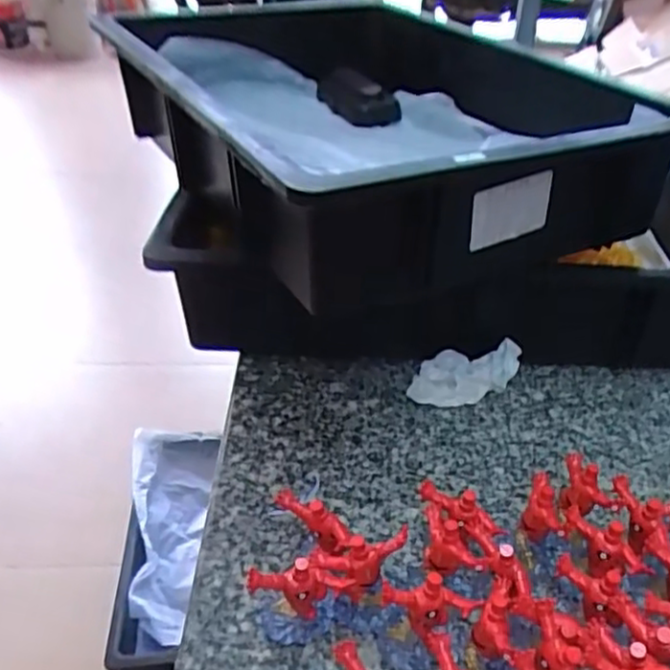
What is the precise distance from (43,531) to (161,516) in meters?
0.304

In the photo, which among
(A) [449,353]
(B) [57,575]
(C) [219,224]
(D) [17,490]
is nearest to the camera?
(A) [449,353]

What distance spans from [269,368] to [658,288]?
0.287 m

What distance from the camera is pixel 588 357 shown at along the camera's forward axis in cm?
52.8

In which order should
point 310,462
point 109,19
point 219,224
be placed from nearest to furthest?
point 310,462
point 219,224
point 109,19

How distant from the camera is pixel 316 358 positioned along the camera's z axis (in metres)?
0.535

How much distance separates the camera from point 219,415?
1.601 meters

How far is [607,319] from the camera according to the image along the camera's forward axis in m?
0.500

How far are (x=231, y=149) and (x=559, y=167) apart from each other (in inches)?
7.49

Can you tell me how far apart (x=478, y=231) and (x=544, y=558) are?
0.195 meters

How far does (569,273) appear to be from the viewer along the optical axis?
47.3 cm

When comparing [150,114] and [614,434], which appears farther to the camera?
[150,114]

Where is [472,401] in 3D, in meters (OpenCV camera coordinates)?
(0.099, 0.048, 0.494)

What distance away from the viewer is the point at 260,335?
0.504m

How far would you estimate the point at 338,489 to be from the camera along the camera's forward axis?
42.9 cm

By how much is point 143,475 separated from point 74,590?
0.223 m

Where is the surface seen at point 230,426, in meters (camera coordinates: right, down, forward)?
(-0.071, 0.062, 0.477)

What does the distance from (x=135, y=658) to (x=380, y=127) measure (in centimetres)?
72.7

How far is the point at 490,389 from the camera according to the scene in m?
0.499

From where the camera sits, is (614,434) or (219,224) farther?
(219,224)

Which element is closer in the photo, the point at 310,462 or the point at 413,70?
the point at 310,462

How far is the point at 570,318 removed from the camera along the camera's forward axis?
498 mm

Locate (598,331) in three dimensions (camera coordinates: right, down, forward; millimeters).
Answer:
(196, -3, 509)
